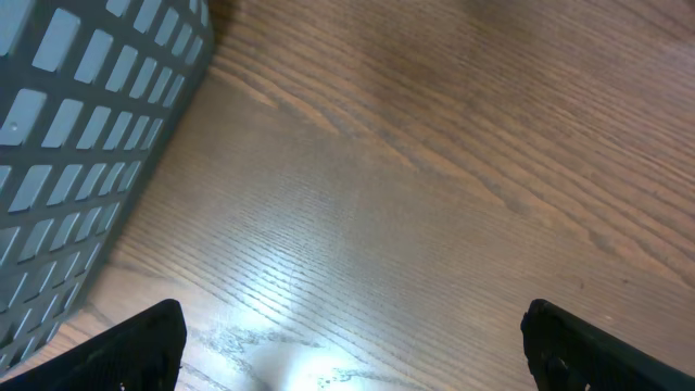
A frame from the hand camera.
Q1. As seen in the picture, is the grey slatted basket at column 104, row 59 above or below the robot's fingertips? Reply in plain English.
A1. The grey slatted basket at column 104, row 59 appears above the robot's fingertips in the picture.

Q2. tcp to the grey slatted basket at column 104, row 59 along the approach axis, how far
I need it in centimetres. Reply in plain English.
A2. The approach-axis offset between the TCP and the grey slatted basket at column 104, row 59 is 11.8 centimeters.

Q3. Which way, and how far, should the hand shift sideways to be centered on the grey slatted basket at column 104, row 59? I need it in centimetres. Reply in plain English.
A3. I need to move sideways to line up with the grey slatted basket at column 104, row 59, and the move is 12.3 centimeters to the left.

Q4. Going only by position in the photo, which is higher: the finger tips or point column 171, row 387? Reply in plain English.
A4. The finger tips are higher in the photo.

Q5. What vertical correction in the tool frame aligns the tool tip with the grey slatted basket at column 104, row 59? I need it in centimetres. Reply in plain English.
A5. The vertical component of the grey slatted basket at column 104, row 59's offset from the gripper axis, in the wrist image, is 5.7 centimeters up.

